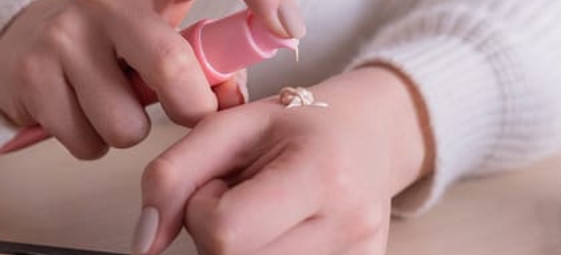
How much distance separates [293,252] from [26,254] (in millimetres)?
119

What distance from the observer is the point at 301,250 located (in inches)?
16.2

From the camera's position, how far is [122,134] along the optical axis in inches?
18.6

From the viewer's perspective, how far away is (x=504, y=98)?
0.58 meters

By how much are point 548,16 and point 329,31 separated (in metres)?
0.13

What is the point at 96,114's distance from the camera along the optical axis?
470 millimetres

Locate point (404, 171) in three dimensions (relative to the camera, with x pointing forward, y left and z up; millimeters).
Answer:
(513, -56, -20)

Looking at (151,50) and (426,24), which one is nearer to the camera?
(151,50)

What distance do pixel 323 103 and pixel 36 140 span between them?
0.46 feet

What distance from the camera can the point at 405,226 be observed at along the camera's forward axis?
521 mm

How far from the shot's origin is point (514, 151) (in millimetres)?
582

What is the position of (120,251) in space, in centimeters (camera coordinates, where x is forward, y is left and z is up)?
(48, 7, -5)

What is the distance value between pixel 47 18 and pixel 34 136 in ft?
0.19

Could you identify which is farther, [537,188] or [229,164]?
[537,188]

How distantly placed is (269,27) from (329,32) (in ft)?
0.81

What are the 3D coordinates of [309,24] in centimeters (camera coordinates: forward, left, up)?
(64, -2, 6)

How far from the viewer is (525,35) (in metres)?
0.58

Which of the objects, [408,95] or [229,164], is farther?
[408,95]

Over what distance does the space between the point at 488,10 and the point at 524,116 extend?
0.06m

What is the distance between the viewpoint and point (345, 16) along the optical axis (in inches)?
26.7

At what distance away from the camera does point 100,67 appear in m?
0.47
